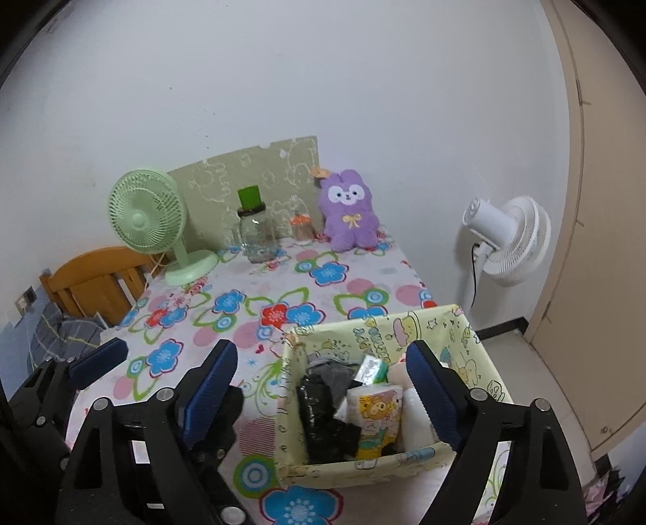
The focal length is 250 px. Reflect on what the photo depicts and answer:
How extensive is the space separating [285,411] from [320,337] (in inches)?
3.77

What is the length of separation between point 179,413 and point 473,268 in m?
0.77

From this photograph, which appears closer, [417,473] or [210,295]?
[417,473]

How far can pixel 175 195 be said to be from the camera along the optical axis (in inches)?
17.66

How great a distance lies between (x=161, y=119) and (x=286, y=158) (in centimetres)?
40.5

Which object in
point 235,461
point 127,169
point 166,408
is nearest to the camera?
point 166,408

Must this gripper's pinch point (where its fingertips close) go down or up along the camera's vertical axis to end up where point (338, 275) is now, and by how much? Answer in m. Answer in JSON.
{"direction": "up", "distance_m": 0.039}

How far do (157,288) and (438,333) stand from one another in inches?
26.49

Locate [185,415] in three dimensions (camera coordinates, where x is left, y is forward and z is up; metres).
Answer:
(0.044, 0.062, -0.045)

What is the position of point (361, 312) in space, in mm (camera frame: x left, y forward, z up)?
(-67, 406, -59)

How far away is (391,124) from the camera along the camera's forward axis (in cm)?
56.8

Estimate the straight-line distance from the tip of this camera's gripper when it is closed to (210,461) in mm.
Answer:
82

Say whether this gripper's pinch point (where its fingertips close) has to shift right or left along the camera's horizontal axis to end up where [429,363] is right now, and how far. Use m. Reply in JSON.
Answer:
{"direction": "right", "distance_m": 0.044}

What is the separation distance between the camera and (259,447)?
0.761 ft

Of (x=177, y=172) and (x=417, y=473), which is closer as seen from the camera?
(x=417, y=473)

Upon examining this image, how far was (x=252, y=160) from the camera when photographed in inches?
23.79

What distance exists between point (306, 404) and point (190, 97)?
0.75 metres

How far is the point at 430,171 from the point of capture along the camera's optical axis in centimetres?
64.0

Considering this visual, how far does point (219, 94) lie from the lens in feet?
1.60

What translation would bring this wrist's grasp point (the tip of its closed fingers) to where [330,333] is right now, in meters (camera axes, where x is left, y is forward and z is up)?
(-0.009, 0.126, -0.023)

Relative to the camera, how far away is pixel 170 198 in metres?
0.44

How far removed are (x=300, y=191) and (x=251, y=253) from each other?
0.730ft

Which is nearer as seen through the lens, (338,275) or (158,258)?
(338,275)

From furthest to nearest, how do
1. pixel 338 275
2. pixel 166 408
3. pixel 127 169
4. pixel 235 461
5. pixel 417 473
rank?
pixel 127 169 → pixel 338 275 → pixel 235 461 → pixel 417 473 → pixel 166 408

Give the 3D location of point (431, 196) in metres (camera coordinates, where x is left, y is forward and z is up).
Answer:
(-0.336, 0.681, 0.246)

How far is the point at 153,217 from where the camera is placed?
440 mm

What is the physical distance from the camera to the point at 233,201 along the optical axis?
661 millimetres
